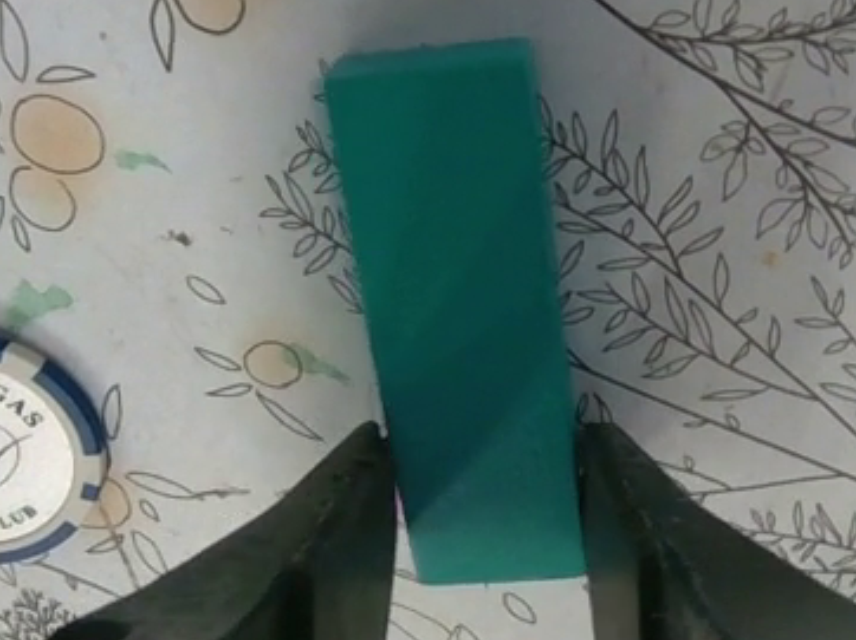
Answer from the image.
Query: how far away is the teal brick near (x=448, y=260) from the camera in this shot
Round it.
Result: 13 centimeters
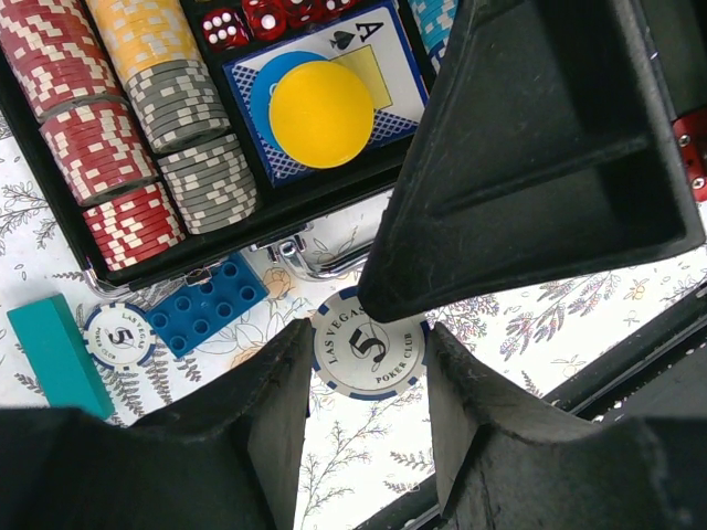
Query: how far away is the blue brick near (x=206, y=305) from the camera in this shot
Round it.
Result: 26 centimeters
